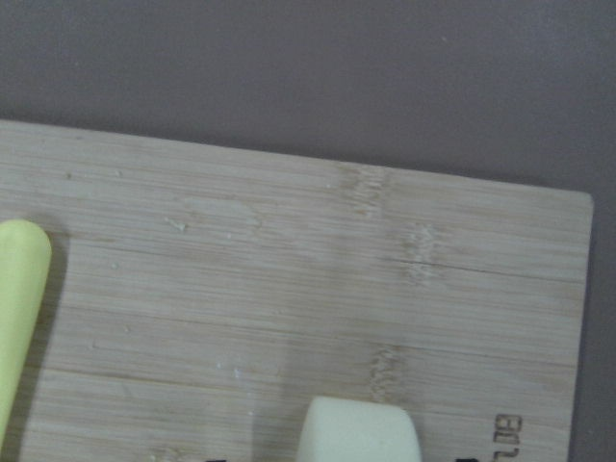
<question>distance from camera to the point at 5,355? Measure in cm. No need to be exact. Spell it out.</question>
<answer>fifteen centimetres</answer>
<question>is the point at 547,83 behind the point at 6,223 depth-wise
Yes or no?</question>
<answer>yes</answer>
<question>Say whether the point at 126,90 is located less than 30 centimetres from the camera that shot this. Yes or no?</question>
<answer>yes</answer>
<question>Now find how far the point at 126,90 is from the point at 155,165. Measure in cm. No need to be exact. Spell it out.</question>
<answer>four centimetres</answer>
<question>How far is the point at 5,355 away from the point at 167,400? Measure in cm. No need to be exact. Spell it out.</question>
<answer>five centimetres</answer>
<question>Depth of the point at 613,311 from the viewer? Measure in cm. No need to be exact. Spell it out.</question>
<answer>eighteen centimetres</answer>
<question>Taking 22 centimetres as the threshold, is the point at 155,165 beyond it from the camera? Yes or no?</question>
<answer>no</answer>
